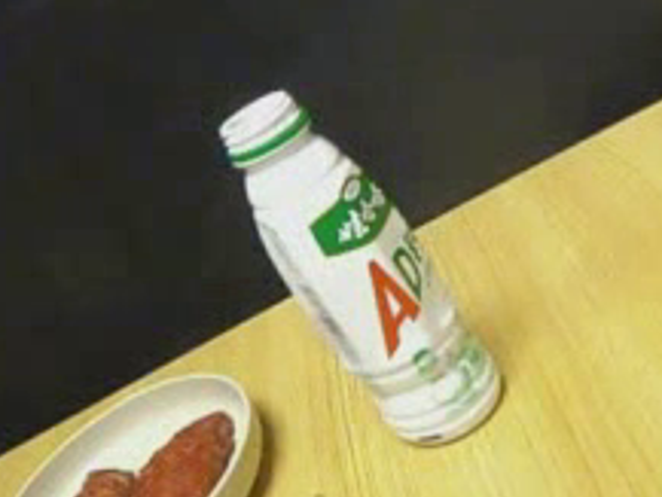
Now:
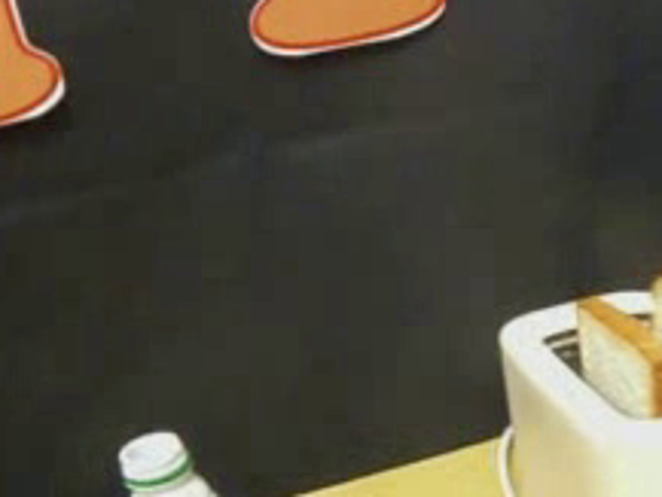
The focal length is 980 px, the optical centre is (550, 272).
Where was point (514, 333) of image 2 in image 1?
out of view
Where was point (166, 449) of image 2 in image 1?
[275, 108]
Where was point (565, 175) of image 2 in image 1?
out of view
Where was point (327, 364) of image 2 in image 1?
[479, 58]
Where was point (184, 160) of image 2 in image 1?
out of view
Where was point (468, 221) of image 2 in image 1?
out of view
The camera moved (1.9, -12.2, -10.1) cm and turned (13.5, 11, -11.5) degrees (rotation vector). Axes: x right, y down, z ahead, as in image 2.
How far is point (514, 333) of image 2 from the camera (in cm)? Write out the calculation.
In image 1: out of view, so can't triangulate
Estimated depth ≈ 61.9 cm
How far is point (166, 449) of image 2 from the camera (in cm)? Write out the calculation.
In image 1: (275, 108)
Lens distortion: too large to triangulate
Estimated depth ≈ 48.7 cm
